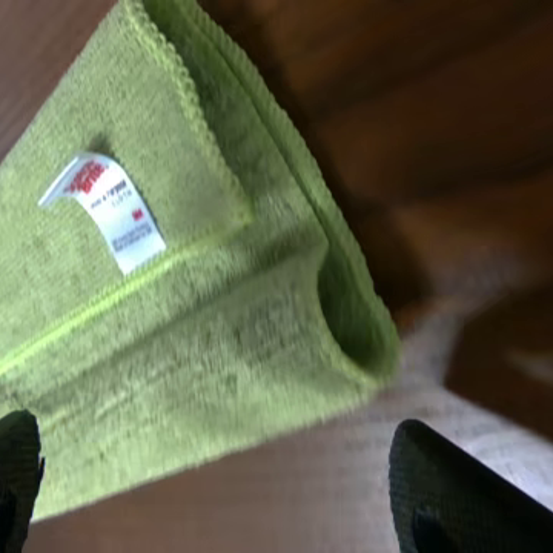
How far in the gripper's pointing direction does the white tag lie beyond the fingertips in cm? 6.7 centimetres
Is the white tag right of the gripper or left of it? left
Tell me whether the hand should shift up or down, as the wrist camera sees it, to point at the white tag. up
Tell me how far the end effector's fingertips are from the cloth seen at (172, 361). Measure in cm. 3.6 centimetres
